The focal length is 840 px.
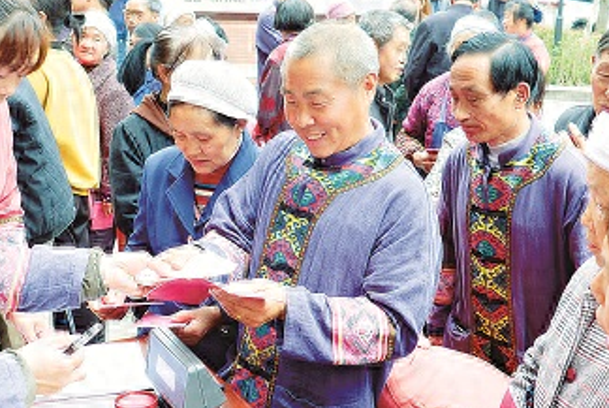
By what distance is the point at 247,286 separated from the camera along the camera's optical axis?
6.57ft

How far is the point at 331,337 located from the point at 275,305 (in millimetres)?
158

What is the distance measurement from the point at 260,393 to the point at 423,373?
45cm

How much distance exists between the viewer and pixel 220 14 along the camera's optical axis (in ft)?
42.5

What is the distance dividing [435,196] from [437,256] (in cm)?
101

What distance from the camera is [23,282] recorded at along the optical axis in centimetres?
202

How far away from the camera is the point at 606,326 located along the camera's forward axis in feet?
3.78

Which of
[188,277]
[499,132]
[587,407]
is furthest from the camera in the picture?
[499,132]

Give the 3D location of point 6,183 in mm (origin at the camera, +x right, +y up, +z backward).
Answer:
(-977, 68, -2698)

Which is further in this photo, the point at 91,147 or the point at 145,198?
the point at 91,147

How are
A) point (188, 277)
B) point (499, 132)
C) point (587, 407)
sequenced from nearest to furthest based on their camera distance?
point (587, 407)
point (188, 277)
point (499, 132)

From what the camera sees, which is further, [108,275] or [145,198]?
[145,198]

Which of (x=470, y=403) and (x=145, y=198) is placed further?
(x=145, y=198)

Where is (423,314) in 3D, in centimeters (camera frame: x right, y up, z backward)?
(30, -28, -212)

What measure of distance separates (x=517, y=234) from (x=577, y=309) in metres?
0.97

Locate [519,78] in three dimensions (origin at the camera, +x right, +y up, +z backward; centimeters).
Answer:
(71, 42, -279)

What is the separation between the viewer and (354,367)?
2.16 metres

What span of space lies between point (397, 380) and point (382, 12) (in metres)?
3.17

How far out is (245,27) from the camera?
13066 millimetres

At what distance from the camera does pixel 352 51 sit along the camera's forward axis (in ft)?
7.25

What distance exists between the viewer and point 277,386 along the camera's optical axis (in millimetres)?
2223

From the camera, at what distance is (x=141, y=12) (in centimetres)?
696

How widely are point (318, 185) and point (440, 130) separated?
89.6 inches
